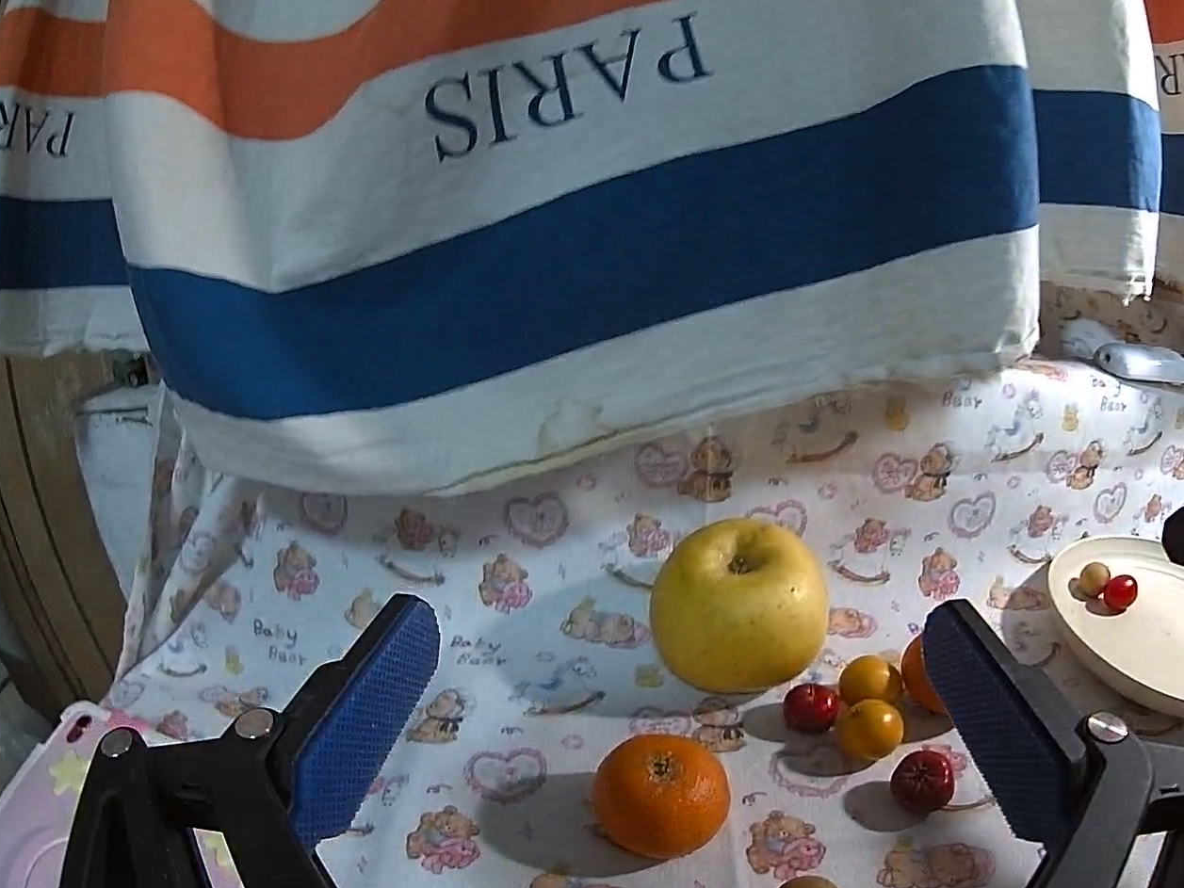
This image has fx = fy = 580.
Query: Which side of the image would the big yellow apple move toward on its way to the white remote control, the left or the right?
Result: right
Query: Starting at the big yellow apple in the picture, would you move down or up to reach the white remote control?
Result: up
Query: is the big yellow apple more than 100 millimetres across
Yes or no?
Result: No.
